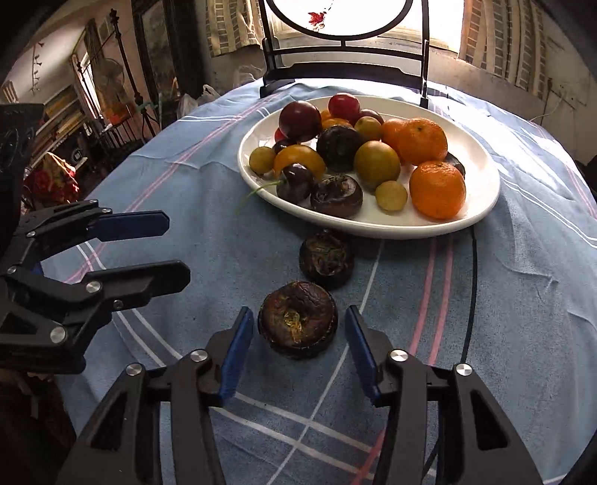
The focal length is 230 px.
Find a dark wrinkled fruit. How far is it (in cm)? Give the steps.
Pixel: (297, 320)
Endpoints: (263, 301), (333, 336)
Apparent size = sqrt((333 - 263)**2 + (336 - 301)**2) = 78 px
Real size ~ 4.0 cm
Distance from the camera = focal length * real size / apparent size = 230 * 4.0 / 78 = 11.8 cm
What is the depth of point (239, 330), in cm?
9.7
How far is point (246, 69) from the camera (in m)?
0.954
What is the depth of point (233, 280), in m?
0.150
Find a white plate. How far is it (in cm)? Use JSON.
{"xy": [417, 228], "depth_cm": 11.5}
